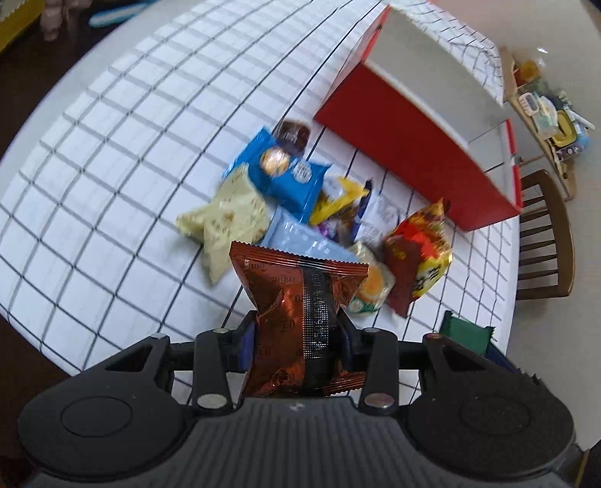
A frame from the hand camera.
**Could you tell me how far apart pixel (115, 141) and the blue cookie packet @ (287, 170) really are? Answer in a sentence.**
Taking depth into account, pixel (115, 141) and the blue cookie packet @ (287, 170) are 0.172 m apart.

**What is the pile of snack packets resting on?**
The snack packets are resting on a table with a white and black grid-patterned surface.

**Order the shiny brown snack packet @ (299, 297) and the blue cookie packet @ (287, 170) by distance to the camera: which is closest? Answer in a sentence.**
Between the blue cookie packet @ (287, 170) and the shiny brown snack packet @ (299, 297), the nearer to the camera turns out to be the shiny brown snack packet.

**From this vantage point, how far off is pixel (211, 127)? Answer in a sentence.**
The camera is separated from pixel (211, 127) by 0.262 m.

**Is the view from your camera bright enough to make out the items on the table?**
Yes, the scene is well lit and the items on the table are easy to make out.

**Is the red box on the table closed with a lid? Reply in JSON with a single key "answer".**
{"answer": "no"}

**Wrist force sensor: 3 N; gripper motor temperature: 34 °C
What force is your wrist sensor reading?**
3 N

